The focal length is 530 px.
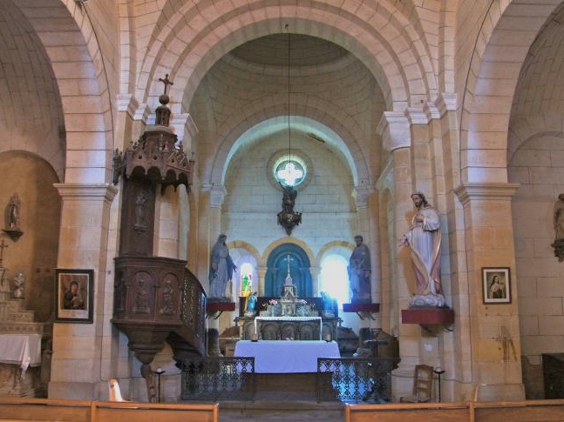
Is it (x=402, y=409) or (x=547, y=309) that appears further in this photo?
(x=547, y=309)

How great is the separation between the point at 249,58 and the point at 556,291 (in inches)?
356

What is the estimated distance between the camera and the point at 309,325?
12519mm

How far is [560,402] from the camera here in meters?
4.20

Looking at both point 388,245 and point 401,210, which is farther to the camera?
point 388,245

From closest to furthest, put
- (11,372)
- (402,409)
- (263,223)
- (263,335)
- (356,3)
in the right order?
(402,409), (11,372), (356,3), (263,335), (263,223)

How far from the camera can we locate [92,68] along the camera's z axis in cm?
721

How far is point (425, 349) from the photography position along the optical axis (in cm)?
801

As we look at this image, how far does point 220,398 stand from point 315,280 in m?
9.27

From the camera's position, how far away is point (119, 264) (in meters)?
7.55

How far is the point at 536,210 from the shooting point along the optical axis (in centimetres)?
889

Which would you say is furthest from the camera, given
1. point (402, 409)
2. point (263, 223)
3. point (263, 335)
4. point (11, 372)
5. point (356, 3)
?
point (263, 223)

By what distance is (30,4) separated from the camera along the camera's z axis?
6373mm

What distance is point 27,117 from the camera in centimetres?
885

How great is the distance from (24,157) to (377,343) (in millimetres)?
6953

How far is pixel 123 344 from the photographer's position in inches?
303

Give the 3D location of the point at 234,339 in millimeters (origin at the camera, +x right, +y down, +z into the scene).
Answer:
(-1374, 3767, 15555)

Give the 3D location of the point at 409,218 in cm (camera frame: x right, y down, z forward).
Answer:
(208, 13, 872)

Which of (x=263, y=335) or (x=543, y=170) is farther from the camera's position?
(x=263, y=335)

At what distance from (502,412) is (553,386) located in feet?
15.0

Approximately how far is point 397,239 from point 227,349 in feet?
25.2

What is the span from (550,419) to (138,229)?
19.2ft

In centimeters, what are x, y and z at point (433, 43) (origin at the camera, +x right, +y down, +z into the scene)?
(240, -265, 847)
